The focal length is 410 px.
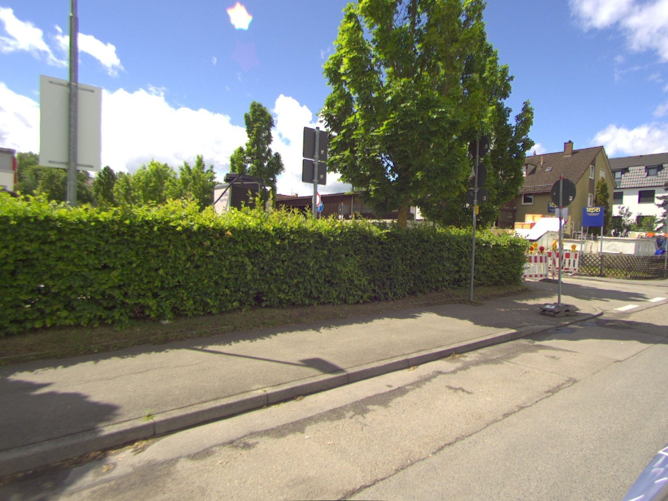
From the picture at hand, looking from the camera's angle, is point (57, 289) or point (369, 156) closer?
point (57, 289)

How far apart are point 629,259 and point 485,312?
49.9 feet

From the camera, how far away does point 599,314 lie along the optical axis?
912 centimetres

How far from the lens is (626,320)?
856 centimetres

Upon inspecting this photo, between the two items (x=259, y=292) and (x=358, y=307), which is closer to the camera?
(x=259, y=292)

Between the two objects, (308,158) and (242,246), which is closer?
(242,246)

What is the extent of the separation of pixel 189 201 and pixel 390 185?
167 inches

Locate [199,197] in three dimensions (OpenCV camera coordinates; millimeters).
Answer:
(-2137, -813, 6598)

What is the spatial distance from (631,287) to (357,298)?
40.6 ft

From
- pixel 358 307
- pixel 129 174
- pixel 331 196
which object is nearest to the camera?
pixel 358 307

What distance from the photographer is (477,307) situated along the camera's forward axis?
921 centimetres

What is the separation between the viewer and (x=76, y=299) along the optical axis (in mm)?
5354

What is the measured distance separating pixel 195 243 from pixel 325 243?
96.8 inches

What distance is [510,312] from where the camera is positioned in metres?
8.79

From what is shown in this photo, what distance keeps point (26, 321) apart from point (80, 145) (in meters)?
2.49

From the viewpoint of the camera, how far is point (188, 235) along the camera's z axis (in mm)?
6091

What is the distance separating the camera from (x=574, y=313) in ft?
29.2

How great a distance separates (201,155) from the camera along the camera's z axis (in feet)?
124

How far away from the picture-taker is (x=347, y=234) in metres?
8.03

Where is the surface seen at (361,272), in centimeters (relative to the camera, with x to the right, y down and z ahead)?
(56, 43, 840)

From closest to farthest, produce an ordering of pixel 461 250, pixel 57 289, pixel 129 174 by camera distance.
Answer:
pixel 57 289, pixel 461 250, pixel 129 174

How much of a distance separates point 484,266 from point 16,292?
33.8ft

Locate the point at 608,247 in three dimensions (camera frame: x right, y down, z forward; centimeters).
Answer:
(1491, -14, 2233)
